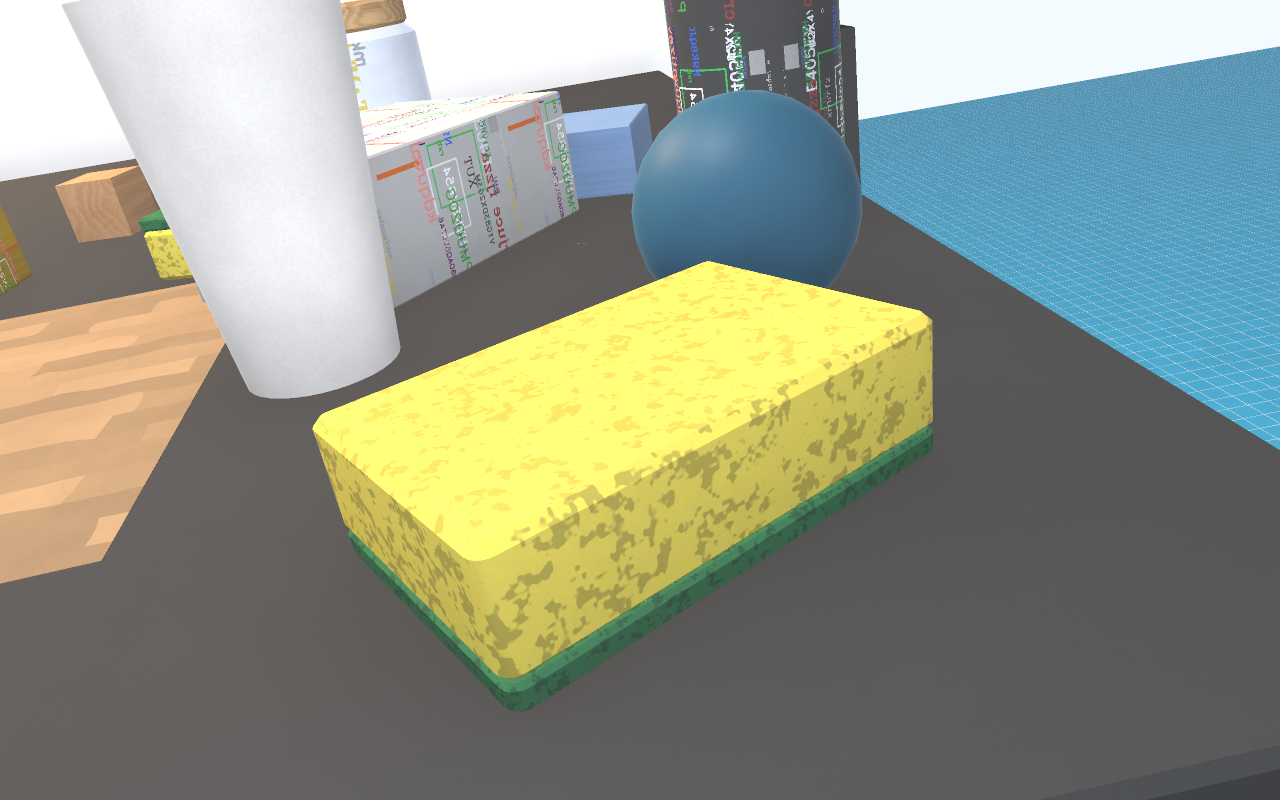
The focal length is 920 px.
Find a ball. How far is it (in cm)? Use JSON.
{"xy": [748, 191], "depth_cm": 23.8}
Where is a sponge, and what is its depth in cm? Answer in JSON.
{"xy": [623, 463], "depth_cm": 14.9}
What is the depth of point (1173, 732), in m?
0.127
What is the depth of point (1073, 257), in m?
2.613
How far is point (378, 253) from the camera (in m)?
0.283
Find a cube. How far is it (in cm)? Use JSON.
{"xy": [106, 203], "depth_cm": 52.6}
